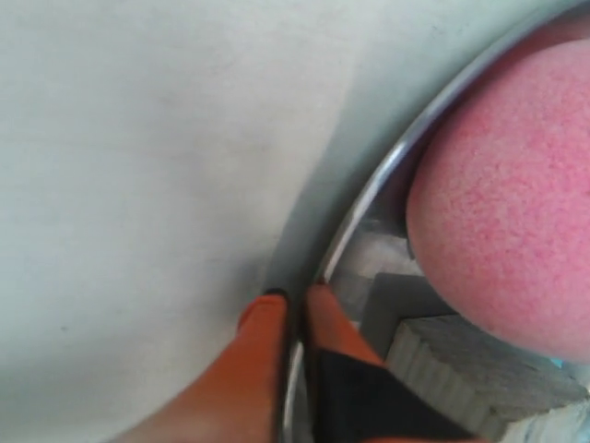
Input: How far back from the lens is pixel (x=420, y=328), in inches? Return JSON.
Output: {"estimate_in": 5.6}
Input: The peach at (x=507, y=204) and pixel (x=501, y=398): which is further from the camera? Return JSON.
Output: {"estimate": "pixel (x=501, y=398)"}
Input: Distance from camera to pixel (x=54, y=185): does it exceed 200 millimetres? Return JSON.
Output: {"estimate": false}
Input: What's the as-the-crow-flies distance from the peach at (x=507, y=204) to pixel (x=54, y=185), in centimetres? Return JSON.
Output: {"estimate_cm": 9.0}
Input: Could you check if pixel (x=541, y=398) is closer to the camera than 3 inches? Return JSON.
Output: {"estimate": false}
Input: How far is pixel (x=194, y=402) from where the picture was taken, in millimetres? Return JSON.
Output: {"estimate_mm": 68}
